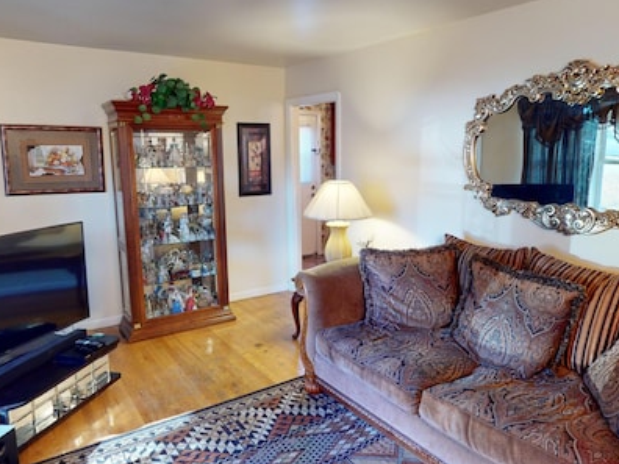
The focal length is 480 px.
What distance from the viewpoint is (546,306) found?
2134 mm

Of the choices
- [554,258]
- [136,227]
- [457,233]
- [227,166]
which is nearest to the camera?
[554,258]

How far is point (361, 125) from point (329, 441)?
2407 millimetres

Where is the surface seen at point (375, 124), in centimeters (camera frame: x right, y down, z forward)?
(53, -85, 372)

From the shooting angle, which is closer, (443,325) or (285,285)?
(443,325)

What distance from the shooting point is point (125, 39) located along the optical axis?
347 cm

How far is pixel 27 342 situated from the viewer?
2.86 metres

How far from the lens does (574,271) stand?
234 cm

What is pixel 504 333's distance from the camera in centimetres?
222

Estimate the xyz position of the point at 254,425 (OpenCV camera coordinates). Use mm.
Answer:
(-299, 1057, 2639)

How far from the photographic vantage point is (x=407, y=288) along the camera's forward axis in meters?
2.68

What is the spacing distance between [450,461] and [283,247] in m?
3.21

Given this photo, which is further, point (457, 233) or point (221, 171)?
point (221, 171)

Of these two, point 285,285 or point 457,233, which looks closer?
point 457,233

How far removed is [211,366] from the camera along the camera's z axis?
3.38 m

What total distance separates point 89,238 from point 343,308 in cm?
234

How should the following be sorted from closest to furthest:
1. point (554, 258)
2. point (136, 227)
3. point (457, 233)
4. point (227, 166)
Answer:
point (554, 258)
point (457, 233)
point (136, 227)
point (227, 166)

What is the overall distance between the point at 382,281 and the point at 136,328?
2.16m

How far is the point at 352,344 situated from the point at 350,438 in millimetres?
478

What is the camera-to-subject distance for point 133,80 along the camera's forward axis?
13.1 ft

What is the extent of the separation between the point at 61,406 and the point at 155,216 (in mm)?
1670

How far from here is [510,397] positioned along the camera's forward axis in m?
1.92

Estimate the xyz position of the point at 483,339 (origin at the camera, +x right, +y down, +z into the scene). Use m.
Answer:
(0.85, 0.52, 2.29)
